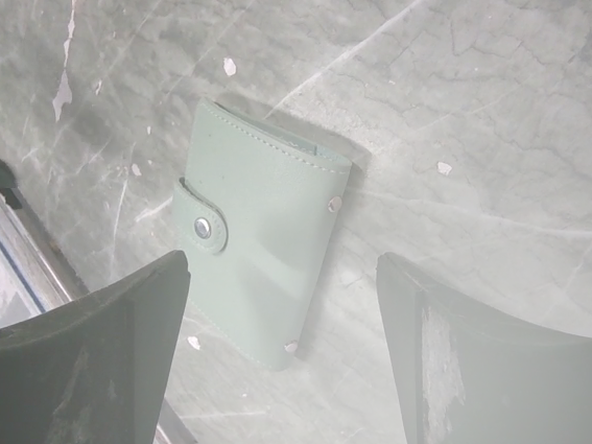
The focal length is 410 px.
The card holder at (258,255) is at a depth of 171 mm.
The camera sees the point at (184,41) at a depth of 182 mm.
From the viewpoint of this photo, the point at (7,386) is 58 mm away.
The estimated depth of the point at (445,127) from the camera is 127 mm.
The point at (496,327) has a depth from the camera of 78 mm.
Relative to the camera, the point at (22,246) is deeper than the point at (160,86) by 174 mm.
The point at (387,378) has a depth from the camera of 168 mm.
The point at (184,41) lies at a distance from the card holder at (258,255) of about 102 mm.
